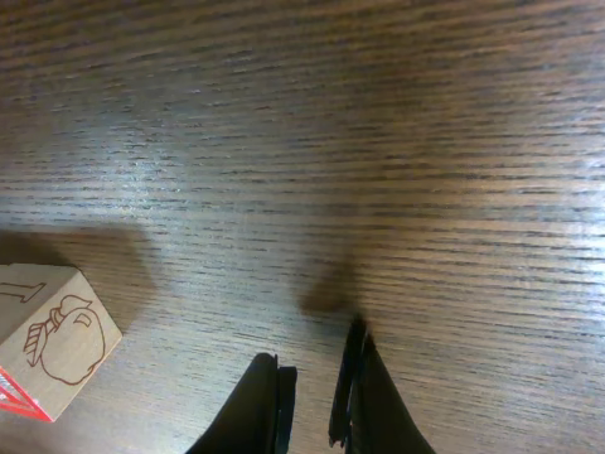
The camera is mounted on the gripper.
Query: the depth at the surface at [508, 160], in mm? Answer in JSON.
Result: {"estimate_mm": 61}
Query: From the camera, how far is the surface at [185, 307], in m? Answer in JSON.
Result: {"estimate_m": 0.109}
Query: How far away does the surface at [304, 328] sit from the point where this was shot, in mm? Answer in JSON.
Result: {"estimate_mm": 99}
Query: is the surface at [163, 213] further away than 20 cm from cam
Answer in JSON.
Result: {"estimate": false}
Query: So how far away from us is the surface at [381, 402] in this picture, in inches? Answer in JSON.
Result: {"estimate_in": 2.7}
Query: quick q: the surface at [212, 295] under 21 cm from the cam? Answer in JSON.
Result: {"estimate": true}
